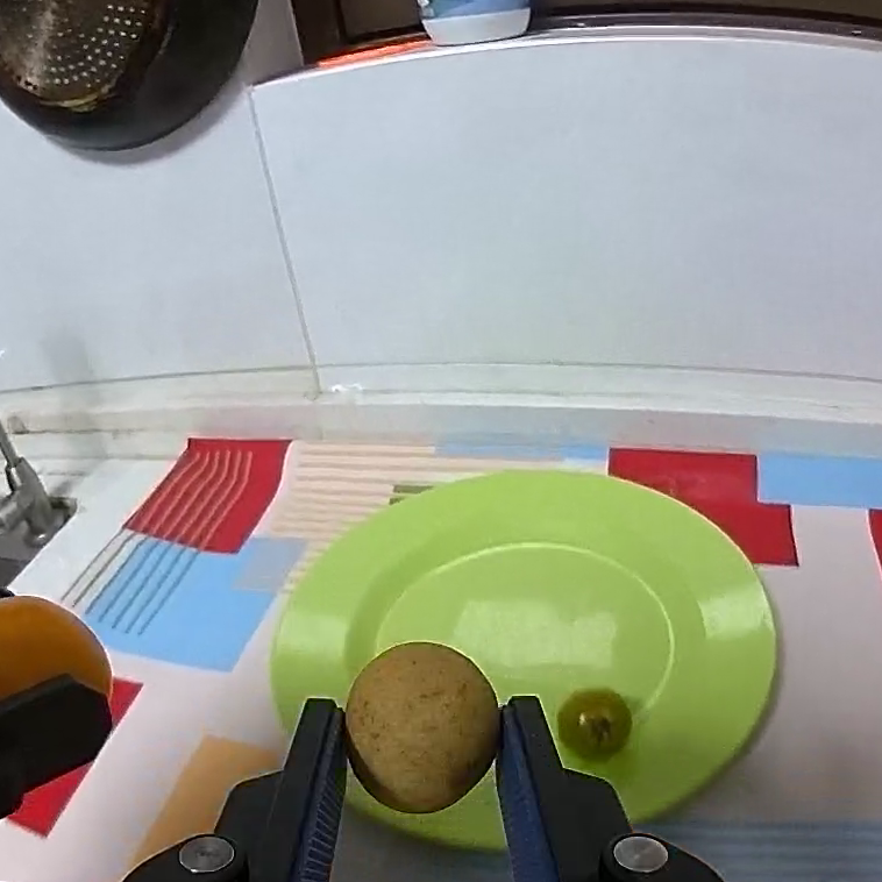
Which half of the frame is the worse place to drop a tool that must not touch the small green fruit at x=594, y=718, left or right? right
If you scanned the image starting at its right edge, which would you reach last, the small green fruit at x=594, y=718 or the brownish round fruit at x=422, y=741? the brownish round fruit
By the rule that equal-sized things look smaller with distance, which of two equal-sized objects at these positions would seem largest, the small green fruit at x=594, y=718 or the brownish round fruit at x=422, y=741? the brownish round fruit
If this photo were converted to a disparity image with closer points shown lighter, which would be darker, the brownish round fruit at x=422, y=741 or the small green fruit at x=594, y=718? the small green fruit
